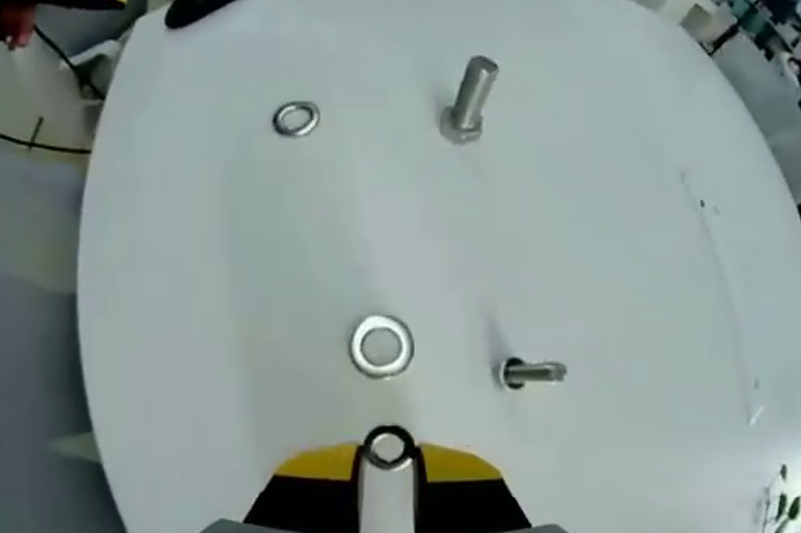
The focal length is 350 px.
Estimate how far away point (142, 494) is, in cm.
16.1
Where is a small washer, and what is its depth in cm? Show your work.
Location: (374, 322)
Edge pixels: (350, 346), (411, 346)
Size in the image = 411 - 350 = 61 px
Physical size ~ 3.4 cm
Distance = focal length * physical size / size in the image = 350 * 3.4 / 61 = 19.5 cm
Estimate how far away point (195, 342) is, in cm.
18.6
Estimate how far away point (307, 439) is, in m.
0.177
